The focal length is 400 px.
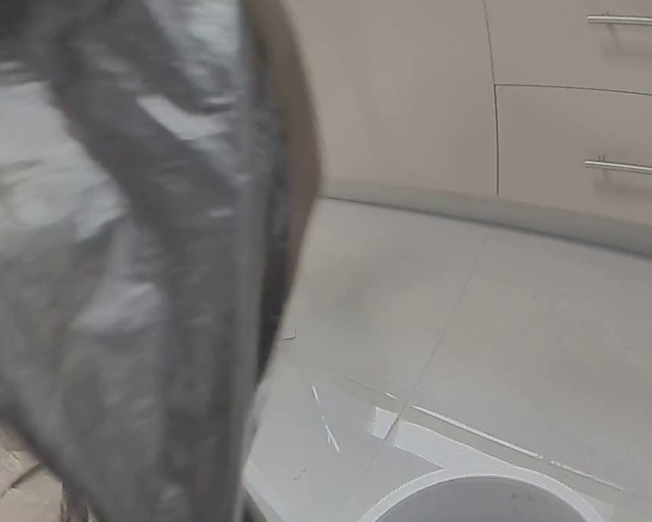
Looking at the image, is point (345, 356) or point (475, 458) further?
point (345, 356)

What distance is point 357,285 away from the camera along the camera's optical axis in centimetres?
86.4

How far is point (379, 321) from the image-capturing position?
30.83 inches

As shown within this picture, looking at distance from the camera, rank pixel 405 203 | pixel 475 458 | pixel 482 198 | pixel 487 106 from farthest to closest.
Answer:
pixel 405 203 → pixel 482 198 → pixel 487 106 → pixel 475 458

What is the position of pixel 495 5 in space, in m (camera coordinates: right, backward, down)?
(0.277, -0.552, -0.367)

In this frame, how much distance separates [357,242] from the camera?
0.964 m

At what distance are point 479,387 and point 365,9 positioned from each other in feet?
2.108

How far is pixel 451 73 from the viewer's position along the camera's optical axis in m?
0.665

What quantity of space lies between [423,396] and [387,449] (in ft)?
0.344

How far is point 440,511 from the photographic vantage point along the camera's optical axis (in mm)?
345

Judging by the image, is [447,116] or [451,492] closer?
[451,492]

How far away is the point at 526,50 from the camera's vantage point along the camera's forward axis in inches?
22.78

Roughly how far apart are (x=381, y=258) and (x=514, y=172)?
12.68 inches

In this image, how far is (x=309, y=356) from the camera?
753mm

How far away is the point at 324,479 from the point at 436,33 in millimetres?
710

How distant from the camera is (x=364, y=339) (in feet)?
2.489

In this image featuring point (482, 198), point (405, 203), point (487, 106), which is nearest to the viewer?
point (487, 106)

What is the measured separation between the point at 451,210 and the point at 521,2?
47.4 centimetres

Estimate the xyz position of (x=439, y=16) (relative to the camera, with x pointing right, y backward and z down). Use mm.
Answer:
(203, -604, -379)

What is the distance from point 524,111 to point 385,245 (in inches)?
16.03

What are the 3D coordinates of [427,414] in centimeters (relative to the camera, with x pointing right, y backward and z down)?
(16.6, -62.6, 23.3)

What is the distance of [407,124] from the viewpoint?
0.778 metres

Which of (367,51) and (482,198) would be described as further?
(482,198)
